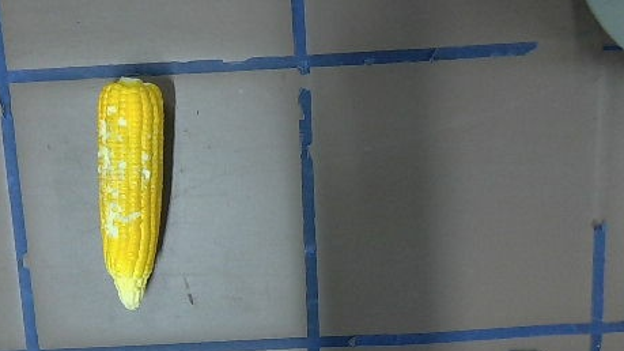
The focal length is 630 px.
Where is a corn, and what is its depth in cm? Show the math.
Pixel: (129, 104)
Opposite edges: (130, 79), (130, 309)
Size in the image = 309 - 79 = 230 px
Real size ~ 18.1 cm
Depth = focal length * real size / size in the image = 630 * 18.1 / 230 = 49.6 cm
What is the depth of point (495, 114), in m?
0.500
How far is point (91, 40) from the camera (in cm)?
49.1
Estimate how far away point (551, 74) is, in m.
0.494
